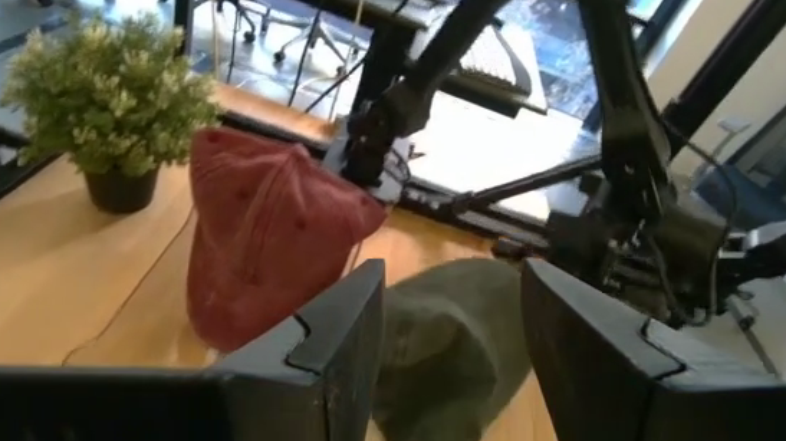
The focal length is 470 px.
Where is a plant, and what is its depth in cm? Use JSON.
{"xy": [108, 88], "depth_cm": 40.6}
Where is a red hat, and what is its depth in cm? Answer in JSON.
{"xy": [259, 231], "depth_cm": 39.2}
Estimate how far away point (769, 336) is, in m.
2.238
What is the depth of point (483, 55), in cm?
124.4
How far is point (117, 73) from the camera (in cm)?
42.0
